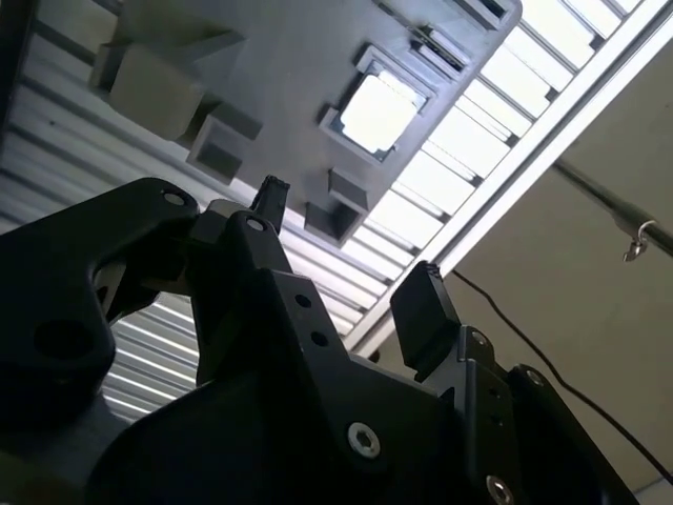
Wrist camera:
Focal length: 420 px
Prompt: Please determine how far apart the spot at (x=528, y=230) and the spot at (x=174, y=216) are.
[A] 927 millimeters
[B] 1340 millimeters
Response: B

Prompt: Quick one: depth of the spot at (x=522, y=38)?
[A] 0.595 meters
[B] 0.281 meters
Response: B

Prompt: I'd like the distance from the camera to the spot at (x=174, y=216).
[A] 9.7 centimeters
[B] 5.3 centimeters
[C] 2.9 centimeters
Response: A

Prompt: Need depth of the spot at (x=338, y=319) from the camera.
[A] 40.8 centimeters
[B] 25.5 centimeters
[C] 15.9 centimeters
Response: A

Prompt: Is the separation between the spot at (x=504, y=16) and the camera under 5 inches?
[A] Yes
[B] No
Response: B

